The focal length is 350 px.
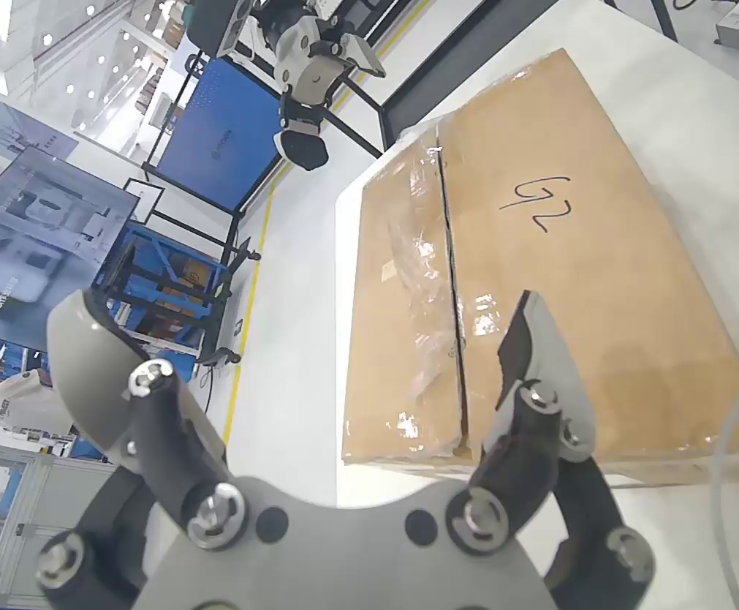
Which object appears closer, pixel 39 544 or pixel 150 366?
pixel 150 366

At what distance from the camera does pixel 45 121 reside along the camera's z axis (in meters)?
2.681

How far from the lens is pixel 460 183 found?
0.953 ft

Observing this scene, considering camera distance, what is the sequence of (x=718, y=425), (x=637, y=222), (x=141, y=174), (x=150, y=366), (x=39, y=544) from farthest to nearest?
(x=141, y=174)
(x=39, y=544)
(x=637, y=222)
(x=718, y=425)
(x=150, y=366)

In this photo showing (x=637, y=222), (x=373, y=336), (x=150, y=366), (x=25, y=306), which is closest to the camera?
(x=150, y=366)

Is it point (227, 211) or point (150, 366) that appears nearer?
point (150, 366)

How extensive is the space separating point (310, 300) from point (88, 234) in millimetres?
1630

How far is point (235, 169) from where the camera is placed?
3333 millimetres

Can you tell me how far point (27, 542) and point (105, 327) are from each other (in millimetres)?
3593

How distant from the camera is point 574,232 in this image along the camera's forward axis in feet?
0.687

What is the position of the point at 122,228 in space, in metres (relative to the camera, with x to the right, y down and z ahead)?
(-1.780, -0.545, 2.347)

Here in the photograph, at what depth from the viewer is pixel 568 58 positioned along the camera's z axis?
0.266 meters

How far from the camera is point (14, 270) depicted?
1.813m

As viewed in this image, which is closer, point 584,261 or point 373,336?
point 584,261

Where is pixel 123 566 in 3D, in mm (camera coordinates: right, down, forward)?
(-52, 56, 71)

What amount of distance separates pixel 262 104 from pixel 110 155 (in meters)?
1.525

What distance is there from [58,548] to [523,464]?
95 mm

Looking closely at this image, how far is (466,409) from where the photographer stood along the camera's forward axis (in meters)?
0.210

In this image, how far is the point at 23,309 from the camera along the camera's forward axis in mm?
1783

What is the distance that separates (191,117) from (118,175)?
85.7cm

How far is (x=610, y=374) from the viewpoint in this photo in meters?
0.168

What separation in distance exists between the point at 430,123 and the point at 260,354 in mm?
2100

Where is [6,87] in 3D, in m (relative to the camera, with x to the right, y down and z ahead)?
(-4.089, -2.435, 3.242)
